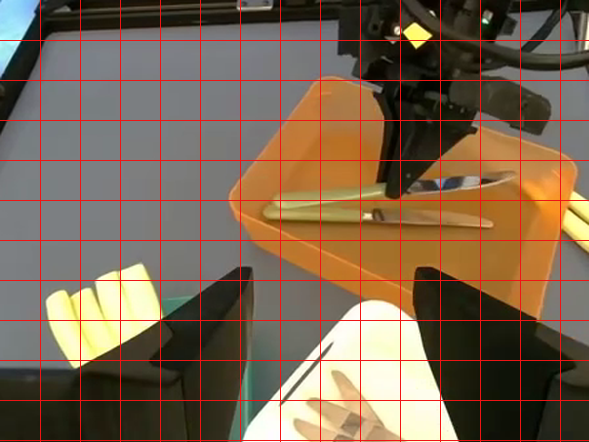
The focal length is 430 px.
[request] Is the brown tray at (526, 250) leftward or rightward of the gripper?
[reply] My answer: right.
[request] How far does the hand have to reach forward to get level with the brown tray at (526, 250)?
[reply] Looks like 26.2 cm.
